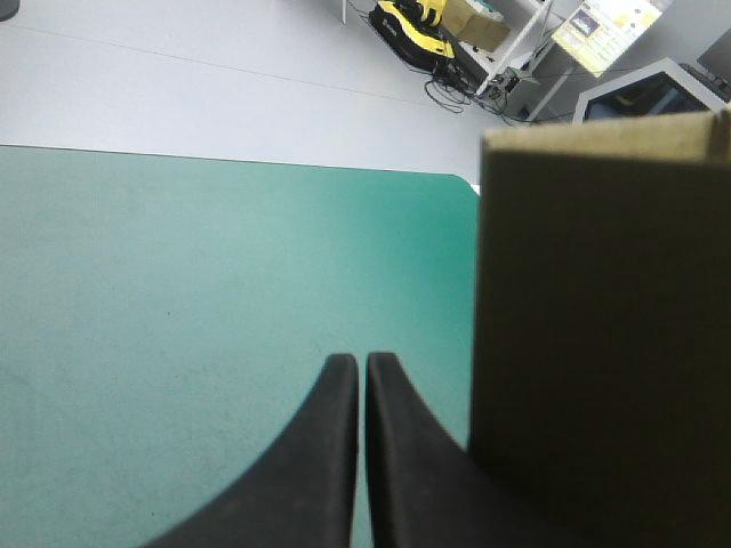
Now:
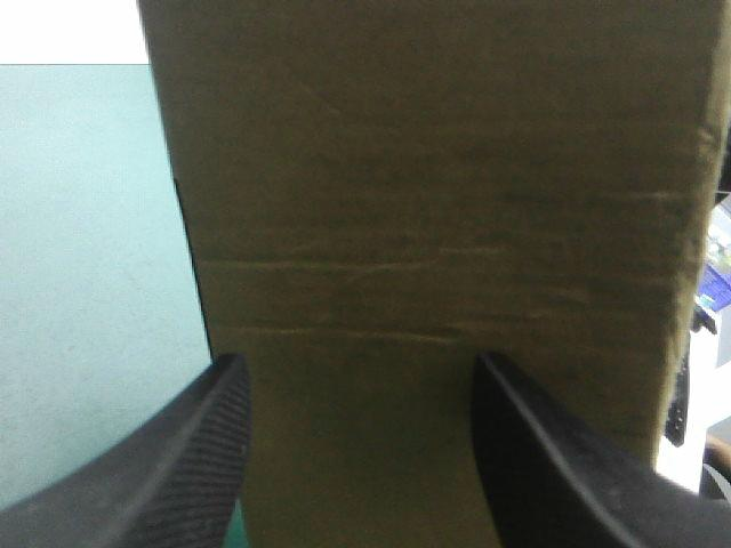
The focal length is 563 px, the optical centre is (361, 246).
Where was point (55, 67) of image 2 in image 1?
[266, 165]
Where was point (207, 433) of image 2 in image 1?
on the gripper
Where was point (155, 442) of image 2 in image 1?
on the gripper
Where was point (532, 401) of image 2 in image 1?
on the gripper
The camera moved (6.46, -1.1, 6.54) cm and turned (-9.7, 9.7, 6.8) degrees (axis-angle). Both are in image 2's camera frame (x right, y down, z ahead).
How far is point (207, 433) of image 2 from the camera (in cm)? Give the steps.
Match in image 1: it moves with the camera, so can't triangulate
Depth by eye: about 8.9 cm
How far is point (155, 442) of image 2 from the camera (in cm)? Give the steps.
Match in image 1: it moves with the camera, so can't triangulate
Depth by eye: about 8.2 cm
